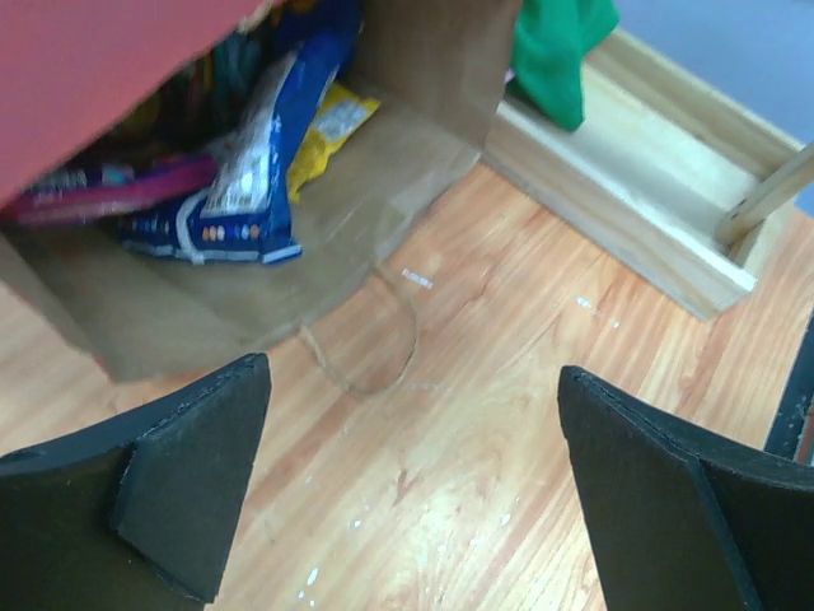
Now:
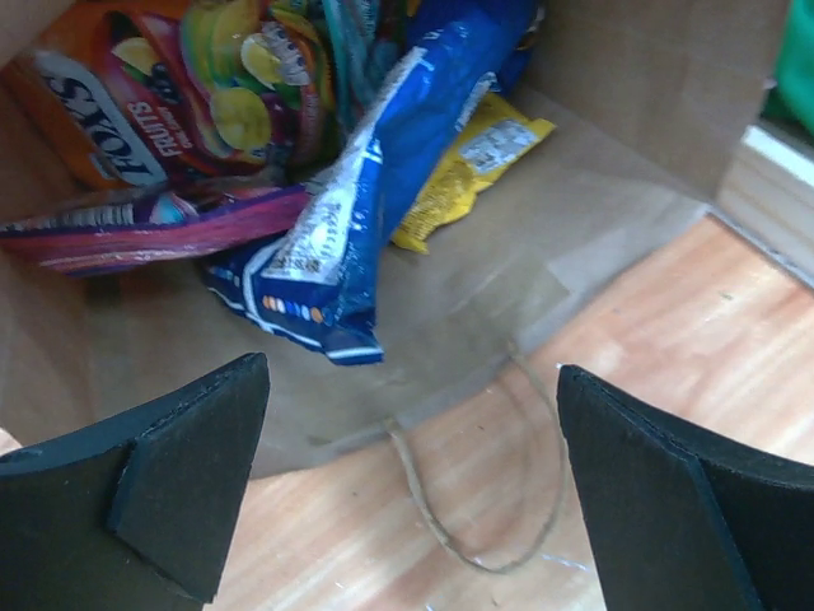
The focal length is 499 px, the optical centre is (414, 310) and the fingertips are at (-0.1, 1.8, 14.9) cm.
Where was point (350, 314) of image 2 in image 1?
[278, 228]
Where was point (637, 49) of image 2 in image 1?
[432, 52]
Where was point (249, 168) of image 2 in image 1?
[139, 143]
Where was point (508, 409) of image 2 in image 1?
[374, 302]
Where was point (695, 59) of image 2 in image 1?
[467, 61]
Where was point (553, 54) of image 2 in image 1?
[373, 51]
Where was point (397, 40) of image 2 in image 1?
[261, 42]
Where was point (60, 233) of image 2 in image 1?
[30, 195]
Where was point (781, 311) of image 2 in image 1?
[533, 222]
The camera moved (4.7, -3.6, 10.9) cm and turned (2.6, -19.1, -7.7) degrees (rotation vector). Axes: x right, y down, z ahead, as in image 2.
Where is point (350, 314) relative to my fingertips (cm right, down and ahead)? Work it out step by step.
In image 1: (278, 228)
Lens distortion: small
With the camera's turn undone = (278, 228) rotated by (-2.6, 19.1, 7.7) degrees = (458, 247)
Shift in x = 458 − 350 = 108 px
Pixels from centre = 458 − 414 = 44 px
Depth = (focal length × move right − pixels from centre × move ahead) ÷ shift = (499 × 4.7 − 44 × 10.9) ÷ 108 = (2345.3 − 479.6) ÷ 108 = 1865.7 ÷ 108 = 17.3 cm
Right of the camera = (x − centre x) × depth ÷ focal length = (350 − 414) × 17.3 ÷ 499 = -2.2 cm
Down from the camera = (y − centre y) × depth ÷ focal length = (314 − 310) × 17.3 ÷ 499 = 0.1 cm
From the fingertips = (right, down, depth) − fingertips = (-2.2, 0.1, 17.3) − (-0.1, 1.8, 14.9) = (-2.1, -1.7, 2.4) cm
Is that point where the fingertips would close? no
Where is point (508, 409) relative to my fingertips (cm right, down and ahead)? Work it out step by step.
In image 1: (374, 302)
Lens distortion: small
With the camera's turn undone = (374, 302) rotated by (-2.6, 19.1, 7.7) degrees = (543, 331)
Shift in y = 331 − 409 = -78 px
Pixels from centre = 331 − 310 = 21 px
Depth = (focal length × move down − pixels from centre × move ahead) ÷ shift = (499 × (-3.6) − 21 × 10.9) ÷ (-78) = (-1796.4 − 228.9) ÷ (-78) = -2025.3 ÷ (-78) = 26.0 cm
Right of the camera = (x − centre x) × depth ÷ focal length = (508 − 414) × 26.0 ÷ 499 = 4.9 cm
Down from the camera = (y − centre y) × depth ÷ focal length = (409 − 310) × 26.0 ÷ 499 = 5.2 cm
From the fingertips = (right, down, depth) − fingertips = (4.9, 5.2, 26.0) − (-0.1, 1.8, 14.9) = (5.0, 3.4, 11.1) cm
Is that point where the fingertips would close? no
